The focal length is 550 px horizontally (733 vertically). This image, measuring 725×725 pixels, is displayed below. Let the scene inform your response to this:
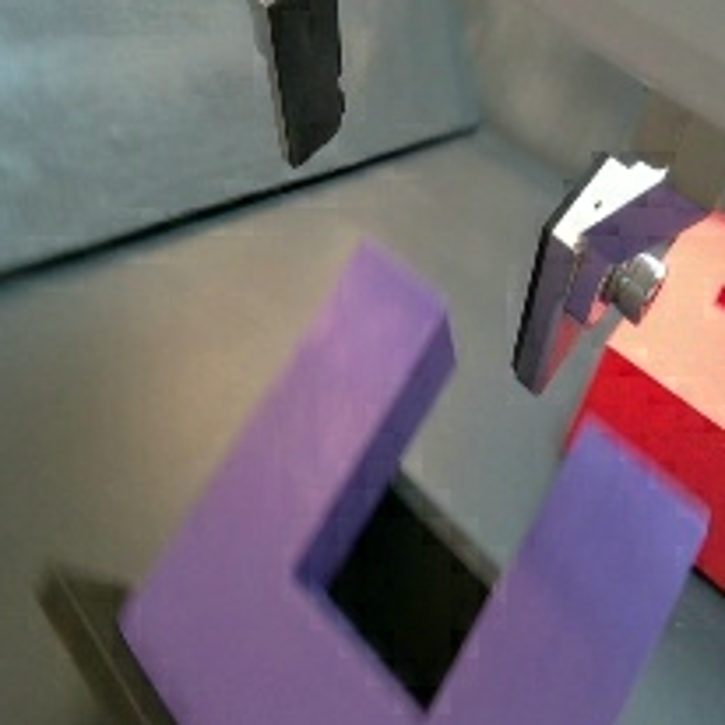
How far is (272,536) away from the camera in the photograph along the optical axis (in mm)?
136

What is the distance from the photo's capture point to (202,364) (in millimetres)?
253

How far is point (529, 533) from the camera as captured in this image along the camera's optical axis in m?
0.121

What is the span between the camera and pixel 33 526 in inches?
7.33

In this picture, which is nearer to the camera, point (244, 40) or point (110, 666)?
point (110, 666)

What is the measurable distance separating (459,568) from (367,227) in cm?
24.9

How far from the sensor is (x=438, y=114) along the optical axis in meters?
0.509

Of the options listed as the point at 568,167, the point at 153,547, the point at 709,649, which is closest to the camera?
the point at 153,547

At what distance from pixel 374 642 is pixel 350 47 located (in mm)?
370

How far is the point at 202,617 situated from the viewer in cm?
13.5

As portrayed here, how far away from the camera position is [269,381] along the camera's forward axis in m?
0.256

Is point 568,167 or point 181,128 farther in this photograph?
point 568,167

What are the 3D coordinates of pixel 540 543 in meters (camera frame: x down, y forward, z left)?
(0.030, 0.120, -0.039)

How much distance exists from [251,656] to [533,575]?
66 millimetres

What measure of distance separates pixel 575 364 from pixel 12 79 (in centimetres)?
31.9

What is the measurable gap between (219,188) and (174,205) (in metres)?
0.033

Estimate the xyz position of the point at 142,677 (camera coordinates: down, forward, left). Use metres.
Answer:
(0.056, 0.132, 0.052)

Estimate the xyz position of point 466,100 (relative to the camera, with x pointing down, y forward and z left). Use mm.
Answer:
(-199, 546, -105)

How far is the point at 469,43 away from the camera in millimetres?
556

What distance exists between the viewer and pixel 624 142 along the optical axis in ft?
1.608

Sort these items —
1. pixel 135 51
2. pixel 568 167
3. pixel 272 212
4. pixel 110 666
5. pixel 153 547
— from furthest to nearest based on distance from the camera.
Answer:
1. pixel 568 167
2. pixel 272 212
3. pixel 135 51
4. pixel 153 547
5. pixel 110 666

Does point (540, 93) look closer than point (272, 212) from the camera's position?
No

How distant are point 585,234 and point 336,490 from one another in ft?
0.239
